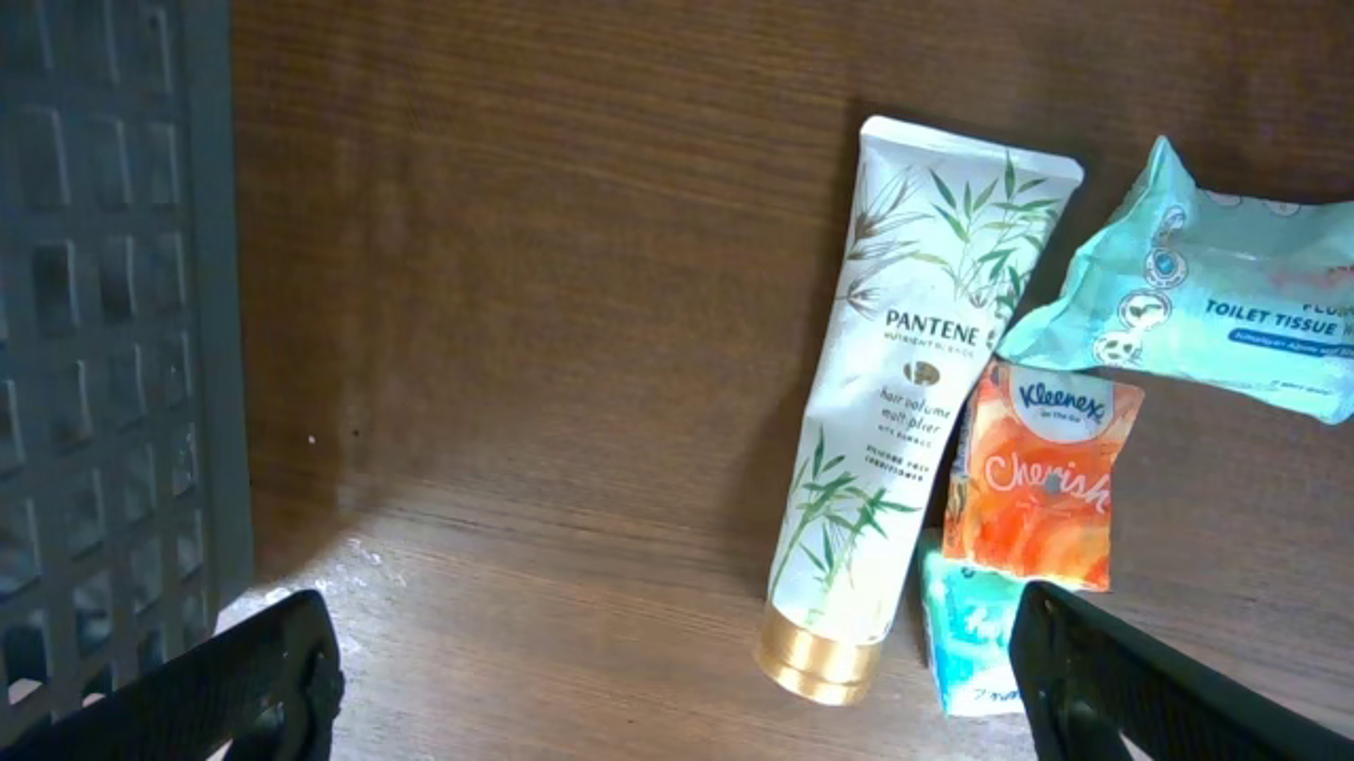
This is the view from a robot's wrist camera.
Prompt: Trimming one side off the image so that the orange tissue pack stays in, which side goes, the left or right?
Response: Left.

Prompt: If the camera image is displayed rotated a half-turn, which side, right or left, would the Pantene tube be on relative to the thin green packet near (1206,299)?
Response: Right.

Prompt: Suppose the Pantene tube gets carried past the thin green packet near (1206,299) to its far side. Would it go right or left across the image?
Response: Right.

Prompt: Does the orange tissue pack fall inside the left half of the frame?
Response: No.

